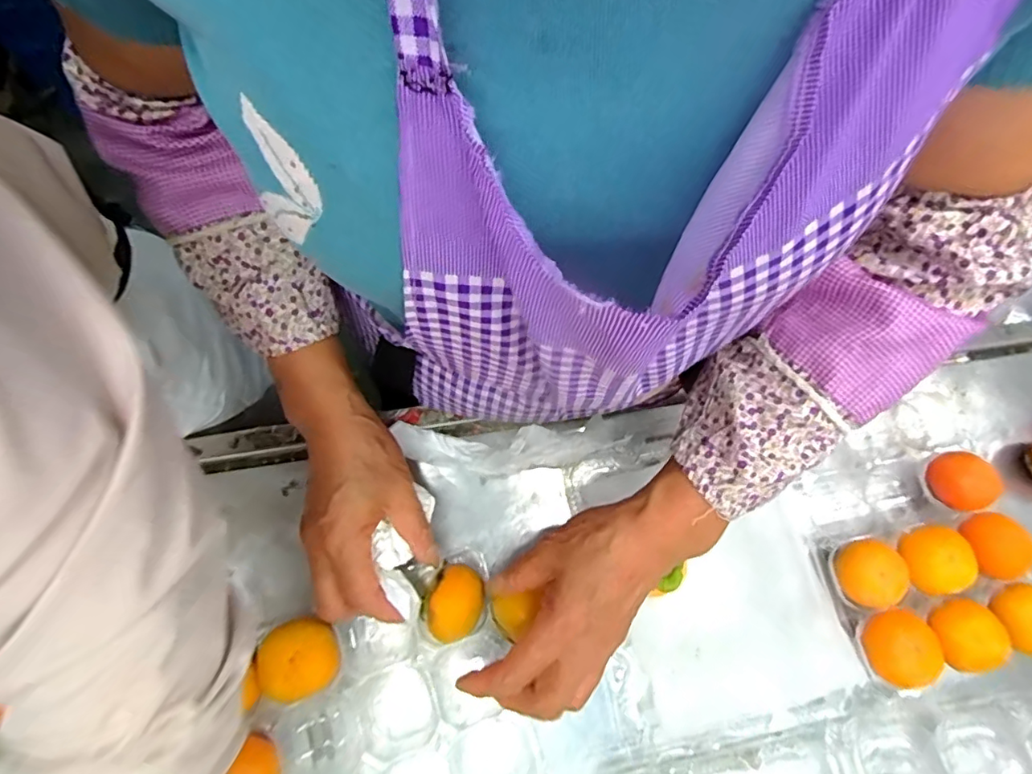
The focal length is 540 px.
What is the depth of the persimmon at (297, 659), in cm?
36.9
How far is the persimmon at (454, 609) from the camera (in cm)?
38.9
